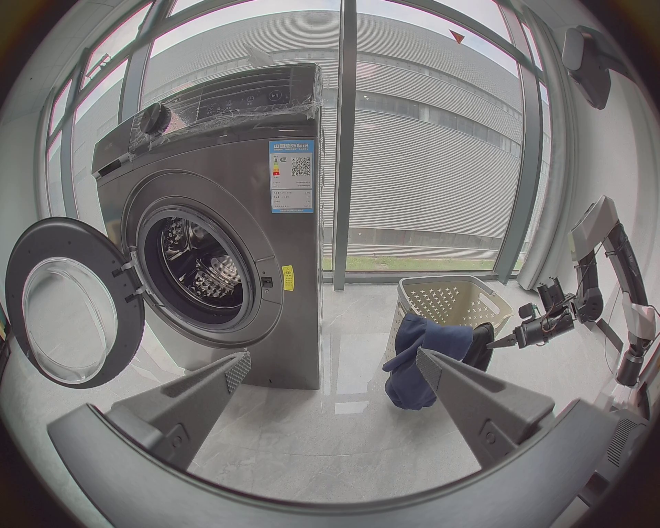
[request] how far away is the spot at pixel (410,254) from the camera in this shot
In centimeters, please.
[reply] Around 121.9 cm
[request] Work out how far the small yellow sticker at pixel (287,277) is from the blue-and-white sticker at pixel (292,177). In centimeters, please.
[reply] Around 17.5 cm
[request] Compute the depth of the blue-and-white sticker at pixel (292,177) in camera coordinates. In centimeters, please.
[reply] Around 24.9 cm
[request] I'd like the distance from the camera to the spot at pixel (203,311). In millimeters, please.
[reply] Around 448 mm
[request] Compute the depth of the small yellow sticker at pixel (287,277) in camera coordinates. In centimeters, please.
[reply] Around 32.8 cm
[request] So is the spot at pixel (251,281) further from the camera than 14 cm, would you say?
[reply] Yes
